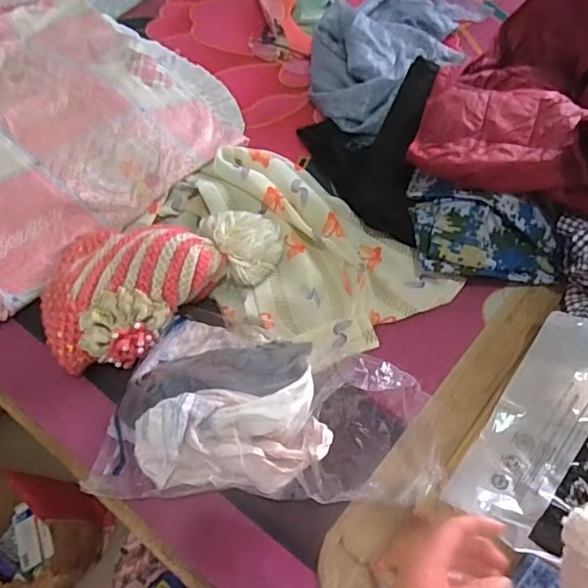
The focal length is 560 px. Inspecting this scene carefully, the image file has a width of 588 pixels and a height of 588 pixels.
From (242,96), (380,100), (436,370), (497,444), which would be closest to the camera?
(497,444)

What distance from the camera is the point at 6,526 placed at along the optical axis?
127.4cm

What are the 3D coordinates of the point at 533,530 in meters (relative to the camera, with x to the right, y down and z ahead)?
(0.253, 0.249, 0.552)

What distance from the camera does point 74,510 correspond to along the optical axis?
119.2 cm

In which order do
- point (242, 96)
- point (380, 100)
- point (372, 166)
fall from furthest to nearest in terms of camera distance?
point (242, 96) > point (380, 100) > point (372, 166)

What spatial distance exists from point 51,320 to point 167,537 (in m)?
0.285

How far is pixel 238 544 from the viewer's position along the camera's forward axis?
58.1 cm

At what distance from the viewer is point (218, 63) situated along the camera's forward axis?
1.006 metres

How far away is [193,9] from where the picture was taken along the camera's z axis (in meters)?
1.107

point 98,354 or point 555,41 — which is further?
point 555,41

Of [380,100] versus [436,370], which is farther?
[380,100]

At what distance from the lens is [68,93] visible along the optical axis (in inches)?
34.51

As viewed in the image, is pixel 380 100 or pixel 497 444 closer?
pixel 497 444

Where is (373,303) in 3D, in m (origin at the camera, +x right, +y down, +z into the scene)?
(0.103, 0.013, 0.715)

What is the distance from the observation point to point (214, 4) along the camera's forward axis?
3.619ft

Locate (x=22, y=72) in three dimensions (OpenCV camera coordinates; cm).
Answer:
(-41.1, -33.6, 92.1)

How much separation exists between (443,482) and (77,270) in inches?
19.67

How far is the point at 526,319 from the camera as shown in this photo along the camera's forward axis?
27.79 inches

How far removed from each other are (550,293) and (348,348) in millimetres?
280

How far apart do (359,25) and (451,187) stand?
0.342m

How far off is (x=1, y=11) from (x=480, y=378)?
3.024 ft

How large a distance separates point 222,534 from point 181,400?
15.9 centimetres

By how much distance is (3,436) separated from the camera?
60.60 inches
